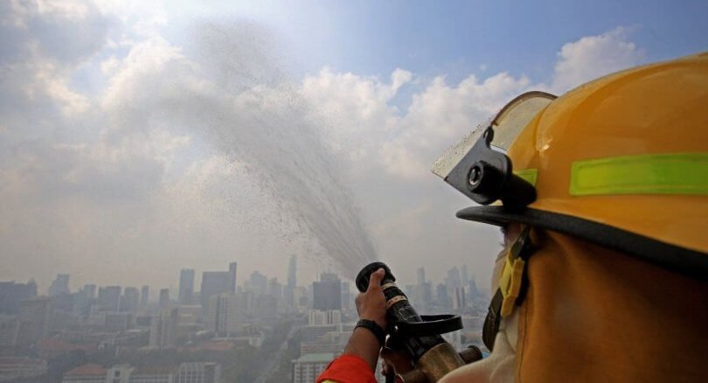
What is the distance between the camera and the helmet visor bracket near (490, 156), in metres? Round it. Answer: 0.48 metres.
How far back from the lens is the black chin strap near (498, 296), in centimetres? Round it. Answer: 51 centimetres.
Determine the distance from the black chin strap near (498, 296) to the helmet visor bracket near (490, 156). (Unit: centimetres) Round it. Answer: 16 centimetres.
